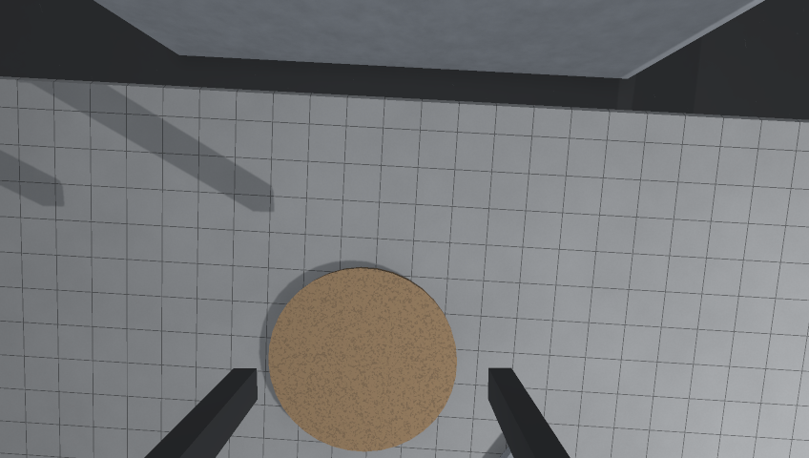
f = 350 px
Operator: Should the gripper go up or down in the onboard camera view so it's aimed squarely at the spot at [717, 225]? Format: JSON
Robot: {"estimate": "up"}
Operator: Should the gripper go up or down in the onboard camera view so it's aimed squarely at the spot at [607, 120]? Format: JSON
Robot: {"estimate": "up"}
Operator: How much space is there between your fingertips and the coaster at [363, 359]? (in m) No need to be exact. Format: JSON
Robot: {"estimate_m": 0.07}
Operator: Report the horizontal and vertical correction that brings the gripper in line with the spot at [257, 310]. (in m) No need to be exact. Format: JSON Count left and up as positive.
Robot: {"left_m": 0.07, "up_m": 0.00}
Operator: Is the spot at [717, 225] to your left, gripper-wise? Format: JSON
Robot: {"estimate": false}
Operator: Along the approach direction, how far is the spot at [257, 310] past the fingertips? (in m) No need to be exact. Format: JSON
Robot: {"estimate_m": 0.07}
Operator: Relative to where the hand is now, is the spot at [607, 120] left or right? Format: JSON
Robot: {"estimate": "right"}
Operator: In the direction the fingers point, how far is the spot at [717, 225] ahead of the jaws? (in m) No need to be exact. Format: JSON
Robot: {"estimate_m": 0.06}
